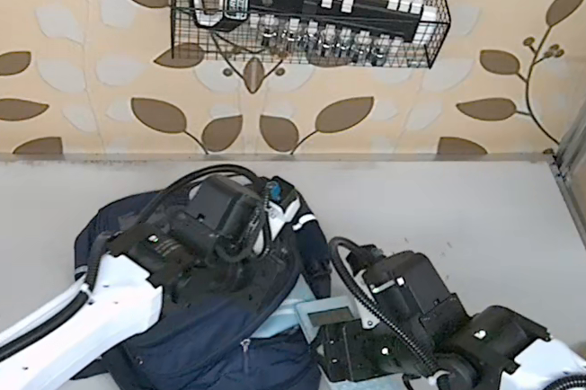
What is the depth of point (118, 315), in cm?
53.9
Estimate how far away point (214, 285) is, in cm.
66.5
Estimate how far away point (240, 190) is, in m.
0.630
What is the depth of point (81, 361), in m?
0.523
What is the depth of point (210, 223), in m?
0.633
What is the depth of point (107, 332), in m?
0.534
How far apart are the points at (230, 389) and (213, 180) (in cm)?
31.7
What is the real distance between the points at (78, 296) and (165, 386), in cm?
37.3
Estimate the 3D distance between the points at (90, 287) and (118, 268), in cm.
4.3
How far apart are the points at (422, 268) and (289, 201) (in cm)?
17.2
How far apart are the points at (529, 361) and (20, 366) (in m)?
0.408
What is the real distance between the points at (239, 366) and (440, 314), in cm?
28.0
